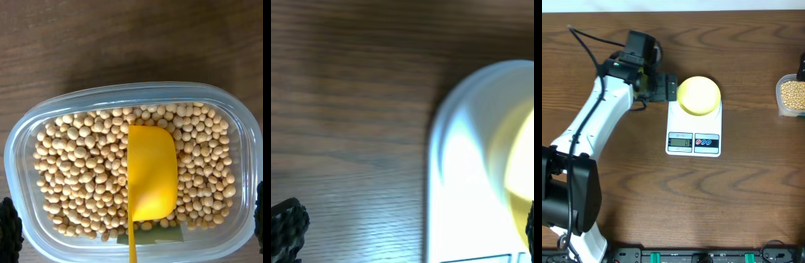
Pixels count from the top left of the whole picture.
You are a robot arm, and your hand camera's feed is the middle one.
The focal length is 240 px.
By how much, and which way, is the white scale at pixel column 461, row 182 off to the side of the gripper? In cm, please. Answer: right 3.1cm
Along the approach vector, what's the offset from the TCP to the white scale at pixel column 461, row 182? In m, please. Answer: 0.067m
